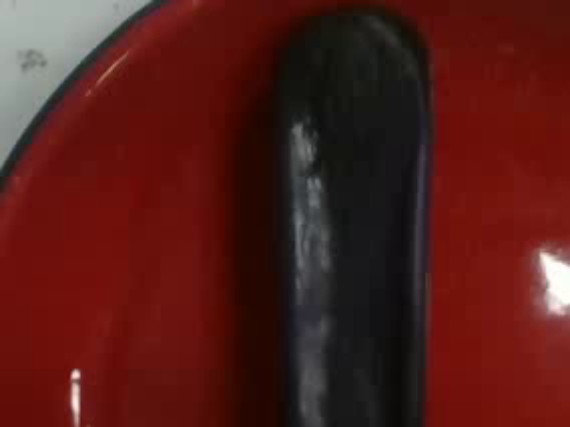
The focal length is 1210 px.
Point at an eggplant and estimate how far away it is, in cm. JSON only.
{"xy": [354, 83], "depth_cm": 28.1}
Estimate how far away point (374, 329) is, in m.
0.27
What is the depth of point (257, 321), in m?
0.30
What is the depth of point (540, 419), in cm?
29.3
